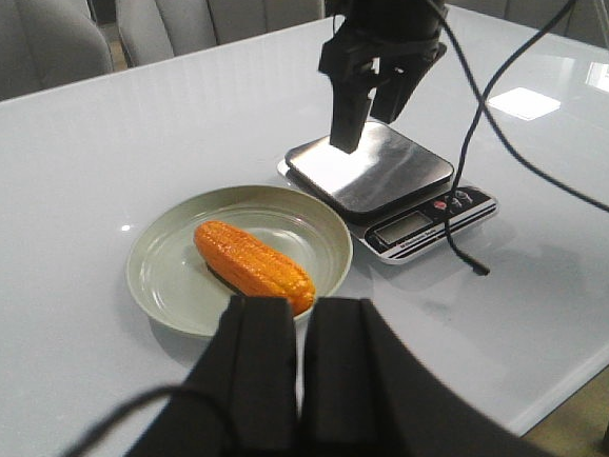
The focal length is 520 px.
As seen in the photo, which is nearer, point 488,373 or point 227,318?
point 227,318

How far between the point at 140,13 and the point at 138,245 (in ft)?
2.50

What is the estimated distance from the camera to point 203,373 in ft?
0.28

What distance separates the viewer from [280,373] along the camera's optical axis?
0.09 m

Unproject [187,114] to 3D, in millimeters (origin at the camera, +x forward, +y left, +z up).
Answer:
(731, 167, 163)

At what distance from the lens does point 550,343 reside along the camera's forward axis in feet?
1.33

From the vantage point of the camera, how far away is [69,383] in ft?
1.29

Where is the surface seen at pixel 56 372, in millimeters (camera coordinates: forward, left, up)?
(400, 190, -110)

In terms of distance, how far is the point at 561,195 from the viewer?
0.55m

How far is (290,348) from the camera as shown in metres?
0.10

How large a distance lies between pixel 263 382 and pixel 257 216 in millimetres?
443

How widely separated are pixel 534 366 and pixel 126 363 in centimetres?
30.7

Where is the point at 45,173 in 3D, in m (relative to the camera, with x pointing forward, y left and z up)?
(0.626, 0.313, 0.067)

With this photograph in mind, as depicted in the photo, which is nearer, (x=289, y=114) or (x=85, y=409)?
(x=85, y=409)

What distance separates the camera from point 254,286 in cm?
40.8

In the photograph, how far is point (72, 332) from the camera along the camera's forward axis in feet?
1.41

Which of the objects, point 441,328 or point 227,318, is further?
point 441,328

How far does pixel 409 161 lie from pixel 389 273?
13.7 centimetres

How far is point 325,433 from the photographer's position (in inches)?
3.08

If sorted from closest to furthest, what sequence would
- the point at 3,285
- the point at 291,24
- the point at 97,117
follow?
1. the point at 3,285
2. the point at 97,117
3. the point at 291,24

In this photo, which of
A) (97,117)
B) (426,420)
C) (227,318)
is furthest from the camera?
(97,117)

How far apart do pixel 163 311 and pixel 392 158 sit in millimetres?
279

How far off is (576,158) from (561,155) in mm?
17
